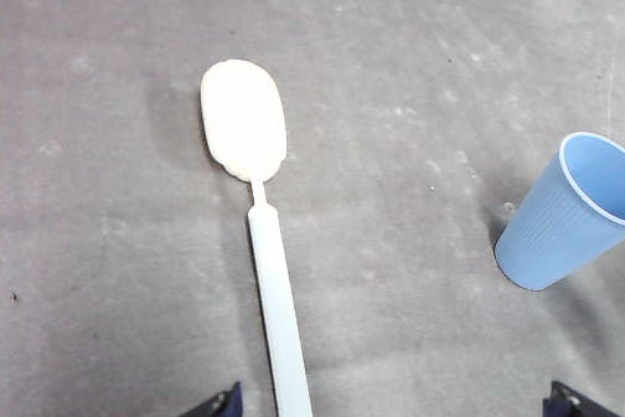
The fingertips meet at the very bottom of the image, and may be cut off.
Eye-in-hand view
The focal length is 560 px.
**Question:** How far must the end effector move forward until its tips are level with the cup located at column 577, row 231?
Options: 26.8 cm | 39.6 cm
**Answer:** 26.8 cm

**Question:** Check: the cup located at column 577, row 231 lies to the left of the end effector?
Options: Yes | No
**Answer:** No

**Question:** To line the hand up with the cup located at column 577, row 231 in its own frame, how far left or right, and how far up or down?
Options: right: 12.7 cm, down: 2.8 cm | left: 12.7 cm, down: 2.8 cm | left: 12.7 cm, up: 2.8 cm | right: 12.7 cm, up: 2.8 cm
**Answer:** right: 12.7 cm, down: 2.8 cm

